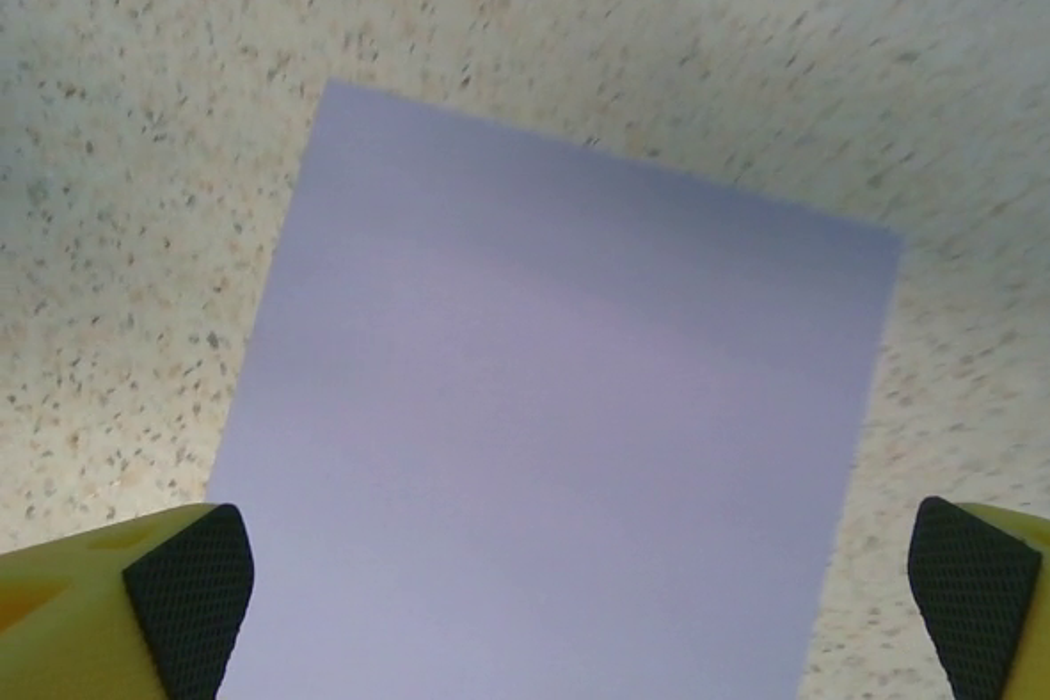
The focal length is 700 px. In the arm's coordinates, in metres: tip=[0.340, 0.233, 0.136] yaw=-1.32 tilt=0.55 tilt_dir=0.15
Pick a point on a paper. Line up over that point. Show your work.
Paper: pixel (539, 446)
Going straight down, the gripper lands at: (556, 424)
Offset right in the image ≈ -0.005 m
Offset up in the image ≈ -0.007 m
Image right, in the arm's axes = (cos(yaw), sin(yaw)) = (cos(-1.32), sin(-1.32)) = (0.248, -0.969)
Image up, in the arm's axes = (-sin(yaw), cos(yaw)) = (0.969, 0.248)
Move = offset right · image right + offset up · image up = -0.005 · (0.248, -0.969) + (-0.007) · (0.969, 0.248) = (-0.008, 0.003) m
Goal = tip + move = (0.340, 0.233) + (-0.008, 0.003) = (0.332, 0.236) m
Distance to move = √((-0.008)² + 0.003²) = 0.009 m
Already lined up (within 0.02 m)? 0.009 < 0.02, so yes
